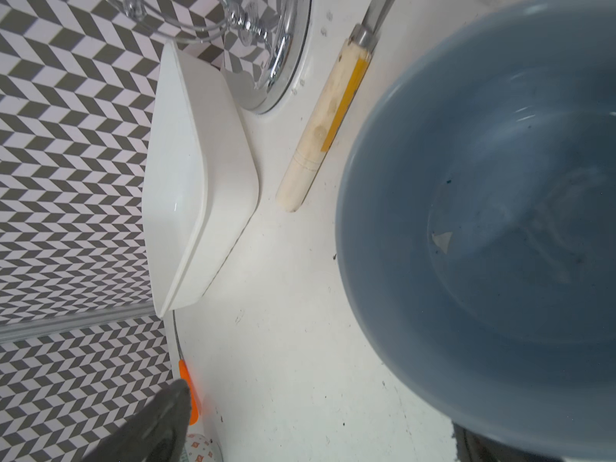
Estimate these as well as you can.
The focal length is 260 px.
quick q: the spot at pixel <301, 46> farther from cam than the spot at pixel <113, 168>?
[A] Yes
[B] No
B
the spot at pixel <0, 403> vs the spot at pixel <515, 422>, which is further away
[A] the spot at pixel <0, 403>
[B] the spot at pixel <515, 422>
A
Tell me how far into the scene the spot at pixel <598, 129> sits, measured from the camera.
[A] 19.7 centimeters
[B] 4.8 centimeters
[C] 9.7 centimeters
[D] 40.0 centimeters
C
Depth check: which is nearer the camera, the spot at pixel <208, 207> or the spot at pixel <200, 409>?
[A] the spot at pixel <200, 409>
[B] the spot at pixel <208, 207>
B
